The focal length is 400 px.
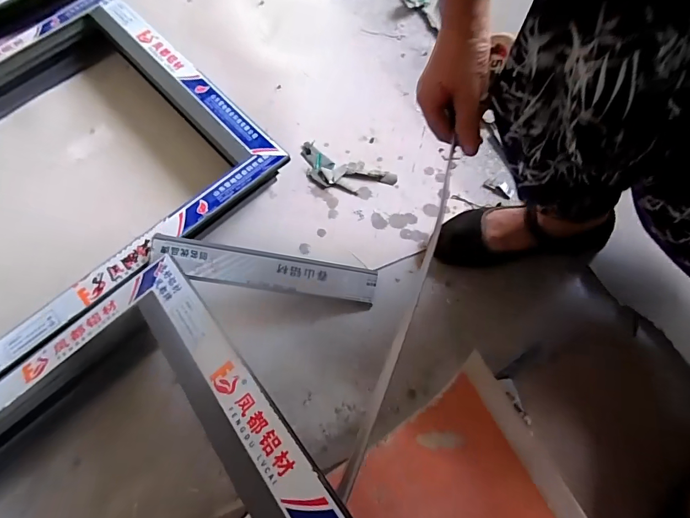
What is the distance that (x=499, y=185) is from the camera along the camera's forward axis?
65.4 cm

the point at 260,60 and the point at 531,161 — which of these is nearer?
the point at 531,161

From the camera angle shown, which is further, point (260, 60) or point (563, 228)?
point (260, 60)

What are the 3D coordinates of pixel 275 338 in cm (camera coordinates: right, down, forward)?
(-9.7, 11.2, 55.7)

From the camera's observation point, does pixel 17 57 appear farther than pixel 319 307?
Yes

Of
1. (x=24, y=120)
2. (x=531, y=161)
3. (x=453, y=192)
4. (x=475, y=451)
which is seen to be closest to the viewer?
(x=531, y=161)

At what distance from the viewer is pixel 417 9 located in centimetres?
83.1

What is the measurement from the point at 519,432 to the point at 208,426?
371 mm

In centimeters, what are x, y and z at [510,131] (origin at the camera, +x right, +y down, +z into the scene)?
(16.2, -12.5, 38.9)

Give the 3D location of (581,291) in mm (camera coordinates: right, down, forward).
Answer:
(340, 46, 573)

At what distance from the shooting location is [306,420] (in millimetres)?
525

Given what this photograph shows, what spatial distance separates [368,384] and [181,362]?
248 millimetres

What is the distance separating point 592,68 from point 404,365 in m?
0.408

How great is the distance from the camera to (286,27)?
2.805ft

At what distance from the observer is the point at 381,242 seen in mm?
630

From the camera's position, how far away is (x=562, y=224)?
50.2 cm

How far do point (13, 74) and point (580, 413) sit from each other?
3.714ft

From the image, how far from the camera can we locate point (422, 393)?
1.748ft

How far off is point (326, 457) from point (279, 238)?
1.061 ft

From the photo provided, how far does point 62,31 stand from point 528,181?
0.898 metres

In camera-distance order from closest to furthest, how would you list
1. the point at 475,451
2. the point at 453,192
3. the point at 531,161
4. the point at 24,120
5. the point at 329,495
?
the point at 329,495
the point at 531,161
the point at 475,451
the point at 453,192
the point at 24,120

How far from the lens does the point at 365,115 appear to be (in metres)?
0.744

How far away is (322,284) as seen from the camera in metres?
0.573
